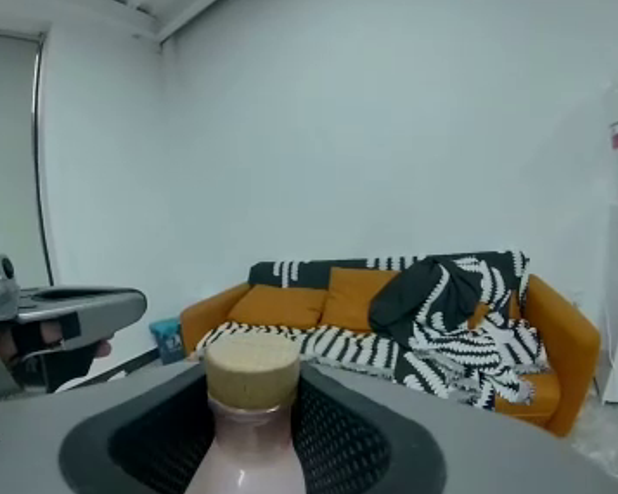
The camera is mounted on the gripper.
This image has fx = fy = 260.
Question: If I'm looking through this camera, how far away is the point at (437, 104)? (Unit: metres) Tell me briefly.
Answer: 1.22m.

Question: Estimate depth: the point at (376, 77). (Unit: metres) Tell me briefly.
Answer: Around 1.31m.

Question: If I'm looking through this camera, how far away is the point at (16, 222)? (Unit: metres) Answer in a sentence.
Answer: Its depth is about 1.05m.

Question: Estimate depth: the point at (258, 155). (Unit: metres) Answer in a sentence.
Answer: It's roughly 1.68m from the lens.

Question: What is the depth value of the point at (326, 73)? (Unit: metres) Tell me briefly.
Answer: Estimated at 1.41m.

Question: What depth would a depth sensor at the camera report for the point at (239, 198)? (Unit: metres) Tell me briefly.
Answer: Estimated at 1.78m.

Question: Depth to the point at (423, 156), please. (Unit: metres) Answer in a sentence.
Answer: Its depth is about 1.30m.

